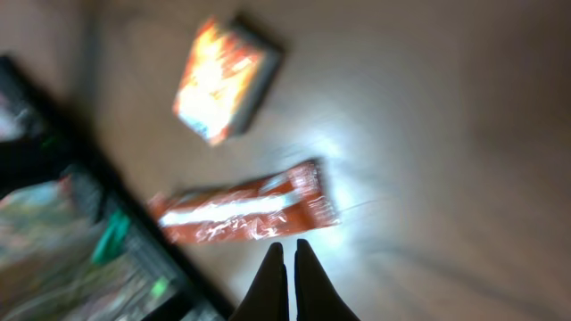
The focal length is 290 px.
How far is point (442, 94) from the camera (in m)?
0.156
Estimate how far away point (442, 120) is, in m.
0.159
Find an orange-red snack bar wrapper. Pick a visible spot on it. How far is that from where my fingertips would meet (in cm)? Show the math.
Where the fingertips would meet: pixel (282, 265), depth ≈ 9.5 cm
Orange-red snack bar wrapper: pixel (278, 205), depth ≈ 21.2 cm
Forward = object depth - fingertip depth = 21.2 - 9.5 = 11.7 cm
Right of the fingertips ≈ -0.3 cm
Down from the fingertips ≈ -0.1 cm
Total distance = √(forward² + right² + down²) = √(11.7² + (-0.3)² + (-0.1)²) = 11.7 cm
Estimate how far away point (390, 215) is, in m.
0.186
